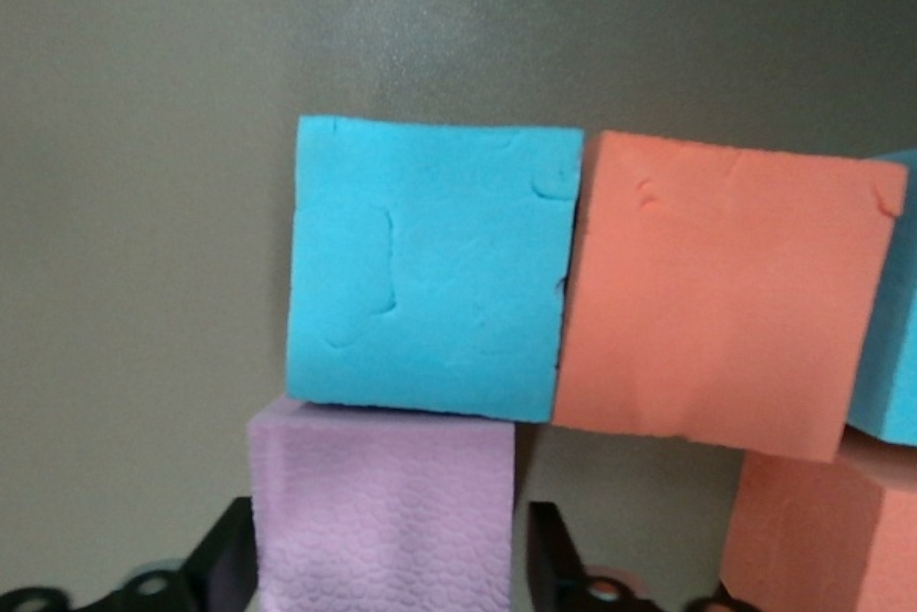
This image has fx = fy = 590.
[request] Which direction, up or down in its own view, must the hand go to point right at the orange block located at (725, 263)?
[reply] Up
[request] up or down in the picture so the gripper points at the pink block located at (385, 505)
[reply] Up
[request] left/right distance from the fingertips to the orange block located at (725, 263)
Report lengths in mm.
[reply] 69 mm to the right
